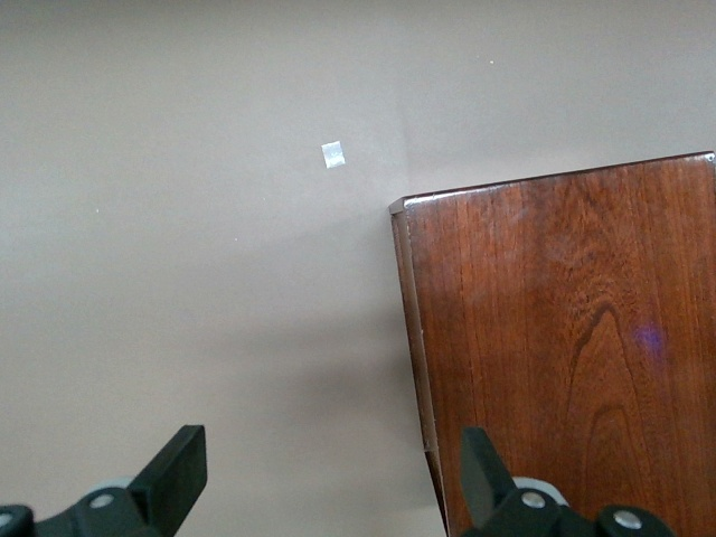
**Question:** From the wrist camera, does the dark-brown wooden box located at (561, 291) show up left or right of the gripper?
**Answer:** right

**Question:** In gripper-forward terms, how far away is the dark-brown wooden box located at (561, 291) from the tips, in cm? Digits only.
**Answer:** 20

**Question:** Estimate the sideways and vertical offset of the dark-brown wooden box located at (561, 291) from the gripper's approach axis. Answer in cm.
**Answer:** 18 right / 3 up

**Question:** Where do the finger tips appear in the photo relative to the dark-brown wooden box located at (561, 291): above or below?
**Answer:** below

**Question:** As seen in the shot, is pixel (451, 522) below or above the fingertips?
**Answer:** below

